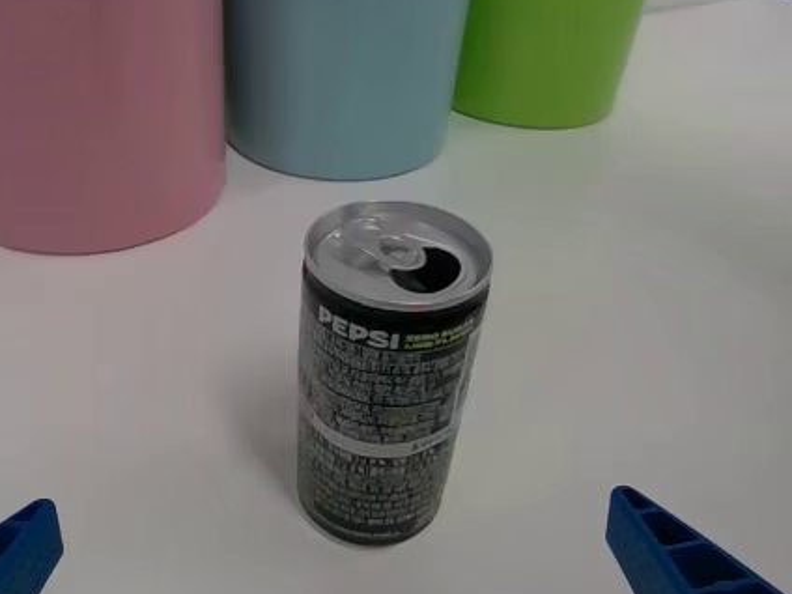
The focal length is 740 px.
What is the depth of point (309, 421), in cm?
22.4
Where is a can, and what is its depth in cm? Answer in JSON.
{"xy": [387, 396], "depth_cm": 19.9}
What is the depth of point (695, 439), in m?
0.283
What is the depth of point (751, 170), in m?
0.480
